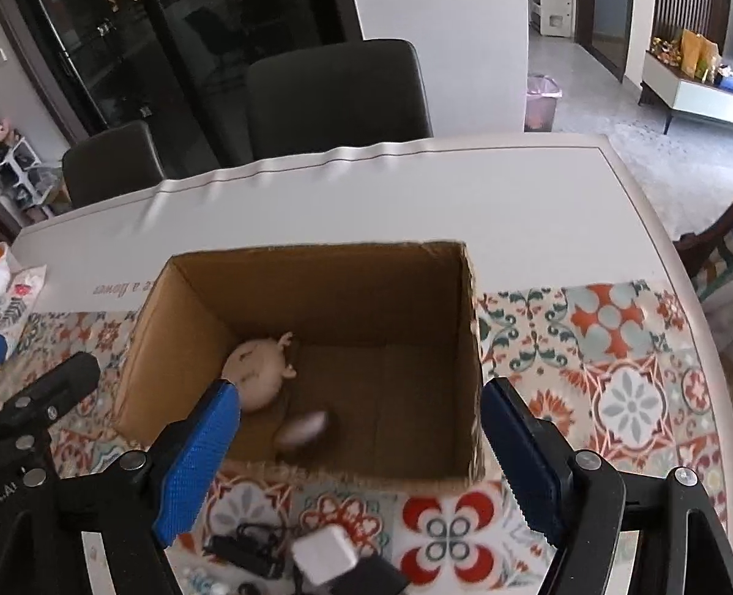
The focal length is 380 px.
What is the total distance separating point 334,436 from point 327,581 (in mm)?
131

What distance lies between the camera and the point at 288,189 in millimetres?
549

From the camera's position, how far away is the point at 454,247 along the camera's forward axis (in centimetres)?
23.7

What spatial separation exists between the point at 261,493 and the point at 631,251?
0.490m

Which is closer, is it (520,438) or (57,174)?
(520,438)

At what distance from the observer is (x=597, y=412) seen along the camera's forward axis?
29.3 centimetres

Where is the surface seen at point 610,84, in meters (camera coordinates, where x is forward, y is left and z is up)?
(1.954, -1.757, 1.502)

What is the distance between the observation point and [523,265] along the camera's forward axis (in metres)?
0.398

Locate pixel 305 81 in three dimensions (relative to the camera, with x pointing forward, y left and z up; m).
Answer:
(0.662, 0.122, 0.435)

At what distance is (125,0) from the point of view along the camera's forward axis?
3.152 ft

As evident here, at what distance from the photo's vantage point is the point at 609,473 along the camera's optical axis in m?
0.068

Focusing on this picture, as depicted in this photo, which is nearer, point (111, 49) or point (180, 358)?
point (180, 358)

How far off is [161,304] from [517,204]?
421 mm

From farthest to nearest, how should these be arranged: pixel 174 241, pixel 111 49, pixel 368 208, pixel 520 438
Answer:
1. pixel 111 49
2. pixel 174 241
3. pixel 368 208
4. pixel 520 438

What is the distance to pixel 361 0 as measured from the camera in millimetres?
976

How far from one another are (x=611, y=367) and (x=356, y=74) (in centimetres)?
65.6

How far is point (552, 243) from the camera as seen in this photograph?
1.335ft
